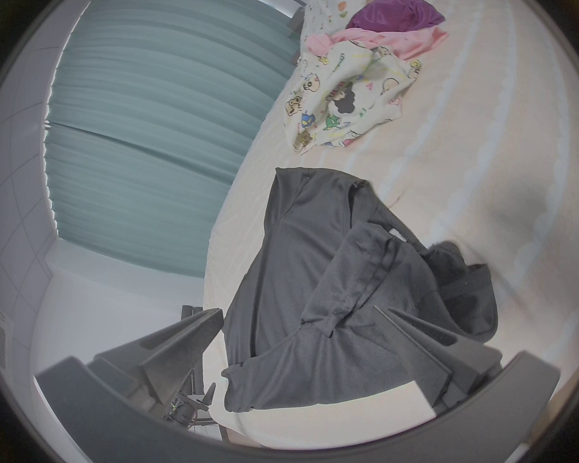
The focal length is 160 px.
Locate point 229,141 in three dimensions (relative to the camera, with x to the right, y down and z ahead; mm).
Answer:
(-552, -823, 1322)

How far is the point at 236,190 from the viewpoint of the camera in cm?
98.5

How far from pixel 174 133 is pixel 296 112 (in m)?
1.44

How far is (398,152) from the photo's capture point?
0.531ft

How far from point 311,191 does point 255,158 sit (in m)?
0.63

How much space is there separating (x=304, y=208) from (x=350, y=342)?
218mm

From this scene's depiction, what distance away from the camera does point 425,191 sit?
0.426ft

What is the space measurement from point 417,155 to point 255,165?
724 mm

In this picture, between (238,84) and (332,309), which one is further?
(238,84)

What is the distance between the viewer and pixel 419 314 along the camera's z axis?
0.10 metres

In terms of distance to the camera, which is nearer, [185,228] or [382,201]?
[382,201]

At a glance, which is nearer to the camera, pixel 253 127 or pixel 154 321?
pixel 253 127

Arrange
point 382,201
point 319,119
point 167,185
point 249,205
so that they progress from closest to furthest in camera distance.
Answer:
point 382,201, point 319,119, point 249,205, point 167,185

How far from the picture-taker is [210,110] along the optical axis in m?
1.09

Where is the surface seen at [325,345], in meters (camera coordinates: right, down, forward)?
(0.042, 0.134, 0.166)

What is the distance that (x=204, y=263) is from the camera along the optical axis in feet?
7.44

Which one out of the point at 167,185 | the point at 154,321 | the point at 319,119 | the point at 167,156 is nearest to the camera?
the point at 319,119

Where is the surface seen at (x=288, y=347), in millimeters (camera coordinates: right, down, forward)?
(-2, 178, 219)

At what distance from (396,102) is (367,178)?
0.405 feet

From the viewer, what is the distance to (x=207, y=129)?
1.19 metres

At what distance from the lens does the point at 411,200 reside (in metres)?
0.14

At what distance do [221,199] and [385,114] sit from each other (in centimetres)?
177.3

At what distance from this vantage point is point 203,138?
1231 millimetres
